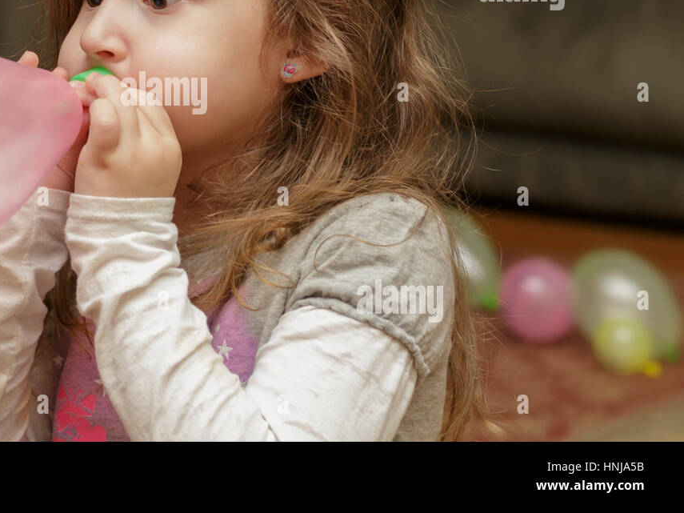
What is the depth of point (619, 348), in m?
2.105
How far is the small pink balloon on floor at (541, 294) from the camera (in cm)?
223.8
